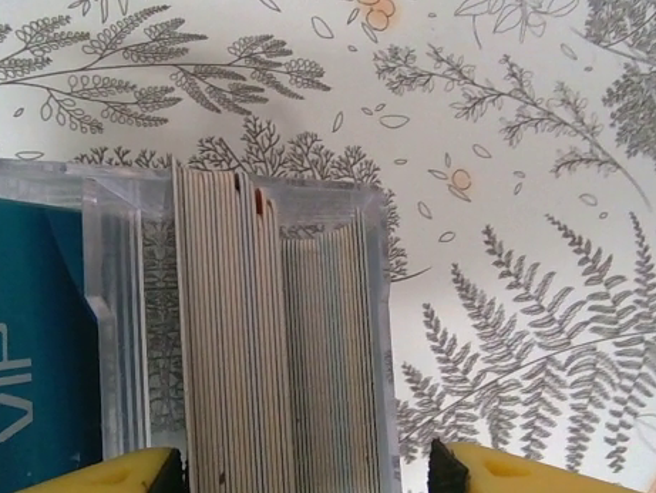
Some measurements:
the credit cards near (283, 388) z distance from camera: 0.097 m.
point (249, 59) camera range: 0.174 m.
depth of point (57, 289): 0.093 m.
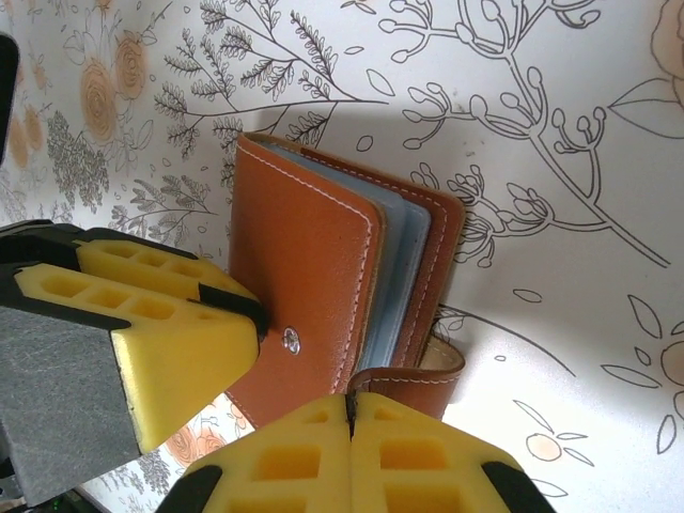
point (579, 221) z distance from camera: 0.093 m.
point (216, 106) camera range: 0.161 m.
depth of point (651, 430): 0.093 m.
